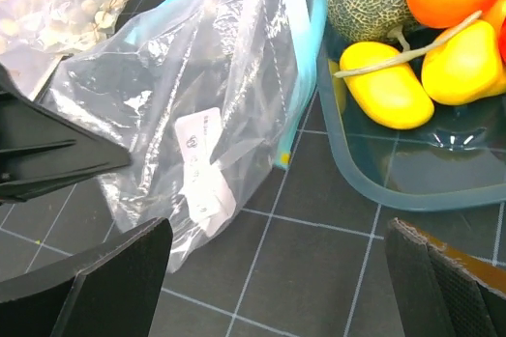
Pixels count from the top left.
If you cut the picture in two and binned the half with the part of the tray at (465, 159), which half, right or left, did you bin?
Right.
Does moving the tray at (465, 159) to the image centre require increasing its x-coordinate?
No.
